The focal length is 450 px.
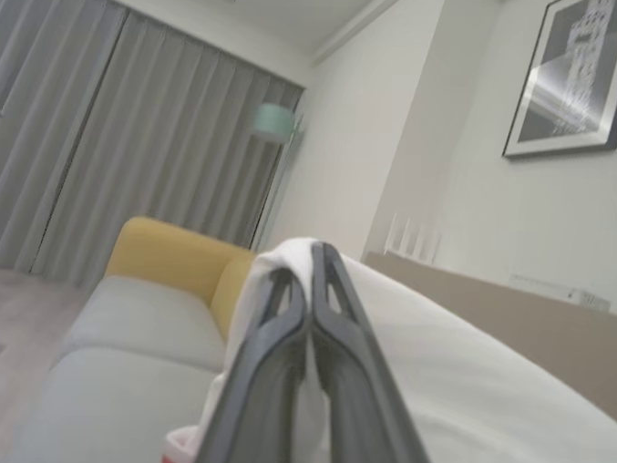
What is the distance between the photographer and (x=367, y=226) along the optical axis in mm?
1826

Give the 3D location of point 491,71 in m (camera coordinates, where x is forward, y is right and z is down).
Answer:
(1.863, 0.775, -0.678)

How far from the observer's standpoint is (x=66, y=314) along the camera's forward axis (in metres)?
2.488

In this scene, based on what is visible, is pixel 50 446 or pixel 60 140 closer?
pixel 50 446

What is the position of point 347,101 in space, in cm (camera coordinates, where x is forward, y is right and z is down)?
(257.4, 22.8, -75.7)

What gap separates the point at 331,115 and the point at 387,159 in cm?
99.8

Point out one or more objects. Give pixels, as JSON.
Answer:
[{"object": "garment", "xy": [468, 409]}]

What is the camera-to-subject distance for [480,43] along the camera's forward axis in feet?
6.316

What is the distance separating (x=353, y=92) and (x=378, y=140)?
2.154 feet

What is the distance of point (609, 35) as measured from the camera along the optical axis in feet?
4.331

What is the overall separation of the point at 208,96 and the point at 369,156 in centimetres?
187.7

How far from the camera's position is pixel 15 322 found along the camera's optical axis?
2.133 metres

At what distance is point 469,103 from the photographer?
192.2 cm

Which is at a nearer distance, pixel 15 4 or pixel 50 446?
pixel 50 446

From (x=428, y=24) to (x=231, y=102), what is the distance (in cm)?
192.3

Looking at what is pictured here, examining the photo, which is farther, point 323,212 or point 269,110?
point 269,110

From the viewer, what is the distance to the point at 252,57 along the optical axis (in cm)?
346.4

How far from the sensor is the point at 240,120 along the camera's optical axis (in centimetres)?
350.8
